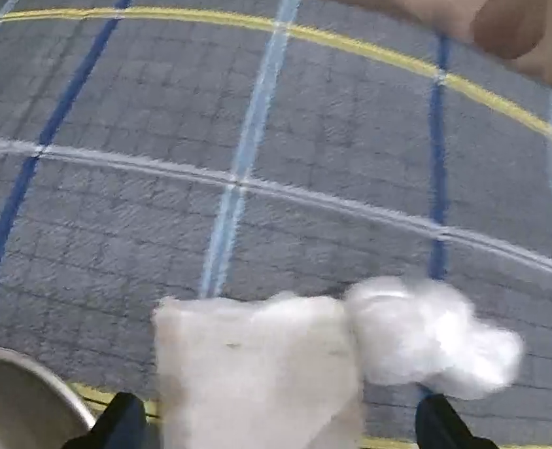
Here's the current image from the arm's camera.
- Which one is deeper in the image, the point at <394, 268> or the point at <441, 66>?
- the point at <441, 66>
- Which one is deeper in the image, the point at <413, 356> or the point at <44, 2>?
- the point at <44, 2>
- Which one is deeper in the image, the point at <543, 265> or the point at <167, 363>?
- the point at <543, 265>
- How long would a straight line from the point at <346, 175> to the point at <44, 2> be?
- 25.0 centimeters
- how far away is the point at <413, 356> from the point at <167, 363>
- 8.8 centimeters
